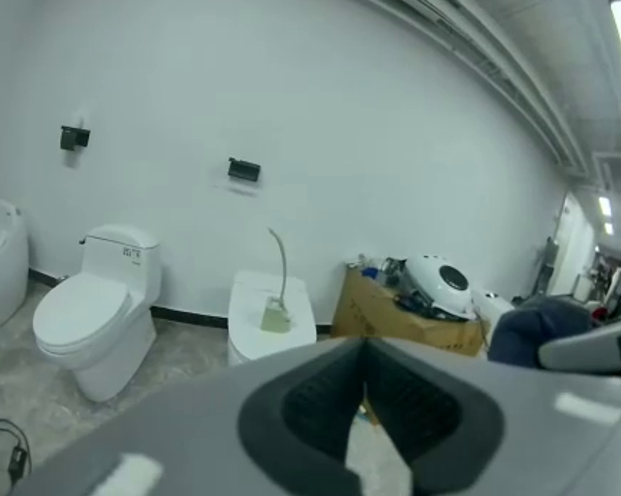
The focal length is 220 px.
Depth reading at point 250,81?
[a] 0.53 meters
[b] 1.08 meters
[c] 1.55 meters
[d] 0.76 meters
b
From where this photo was taken, how far away is point 263,258?
[a] 0.41 meters
[b] 1.43 meters
[c] 0.77 meters
b
How far off is point 203,302 from whoever took this picture?
[a] 0.68 meters
[b] 0.99 meters
[c] 1.44 meters
[d] 2.09 meters
c
